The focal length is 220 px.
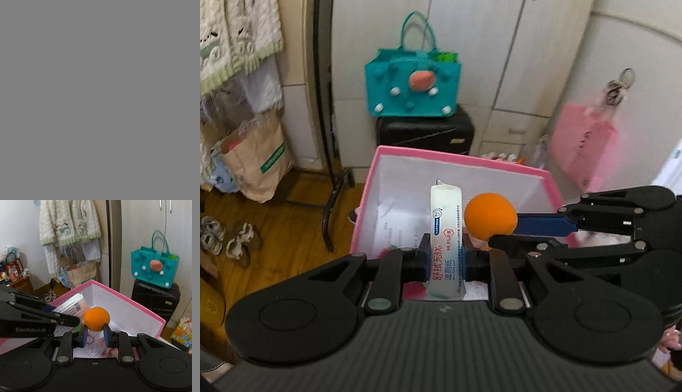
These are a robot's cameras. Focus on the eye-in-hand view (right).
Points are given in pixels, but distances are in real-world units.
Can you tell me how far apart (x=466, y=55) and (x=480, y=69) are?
0.087 metres

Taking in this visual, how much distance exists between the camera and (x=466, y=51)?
758mm

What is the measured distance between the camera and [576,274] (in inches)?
2.92

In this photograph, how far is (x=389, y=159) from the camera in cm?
23.8

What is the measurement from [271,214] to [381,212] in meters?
1.070

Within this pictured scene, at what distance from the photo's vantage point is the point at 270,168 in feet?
2.534

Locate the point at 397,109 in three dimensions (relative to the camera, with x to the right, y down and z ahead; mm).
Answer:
(-153, -255, 709)

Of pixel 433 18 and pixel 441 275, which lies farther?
pixel 433 18

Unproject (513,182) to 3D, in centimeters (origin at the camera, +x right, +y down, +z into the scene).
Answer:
(8.5, -0.5, 26.7)

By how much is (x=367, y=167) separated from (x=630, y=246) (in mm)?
1136

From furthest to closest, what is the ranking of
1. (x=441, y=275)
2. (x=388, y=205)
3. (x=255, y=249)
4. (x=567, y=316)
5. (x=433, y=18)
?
(x=255, y=249) > (x=433, y=18) > (x=388, y=205) > (x=441, y=275) > (x=567, y=316)

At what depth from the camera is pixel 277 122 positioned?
0.792 m

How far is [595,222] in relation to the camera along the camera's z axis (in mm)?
137

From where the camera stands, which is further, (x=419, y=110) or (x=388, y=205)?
(x=419, y=110)

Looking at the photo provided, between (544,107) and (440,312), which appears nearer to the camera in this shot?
(440,312)

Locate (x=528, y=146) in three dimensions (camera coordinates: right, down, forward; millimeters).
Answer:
(442, -214, 1109)

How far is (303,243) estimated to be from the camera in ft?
2.914

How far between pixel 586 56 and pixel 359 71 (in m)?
0.997

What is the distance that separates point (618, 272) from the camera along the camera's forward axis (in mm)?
78

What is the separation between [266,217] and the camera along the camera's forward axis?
0.913 metres

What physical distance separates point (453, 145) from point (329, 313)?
789 mm

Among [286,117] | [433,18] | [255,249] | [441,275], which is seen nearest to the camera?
[441,275]

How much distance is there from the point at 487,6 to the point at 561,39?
376 mm
